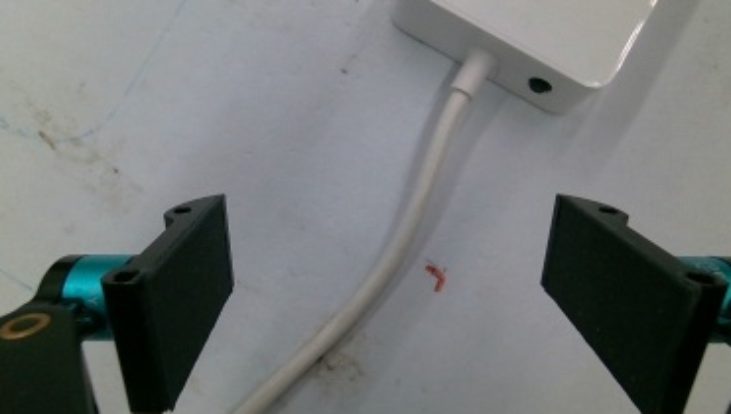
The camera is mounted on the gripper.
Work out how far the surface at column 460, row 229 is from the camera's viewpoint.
From where the picture was taken, the surface at column 460, row 229 is about 0.177 m away.
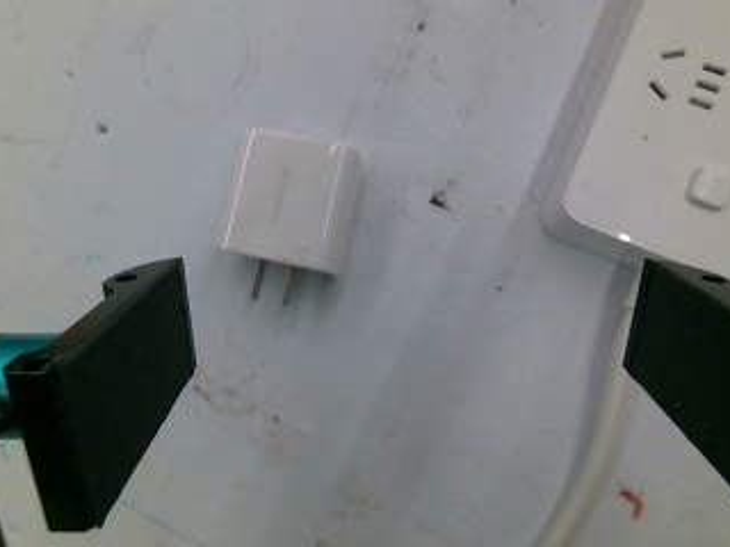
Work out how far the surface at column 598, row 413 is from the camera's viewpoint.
From where the picture was taken, the surface at column 598, row 413 is about 0.185 m away.
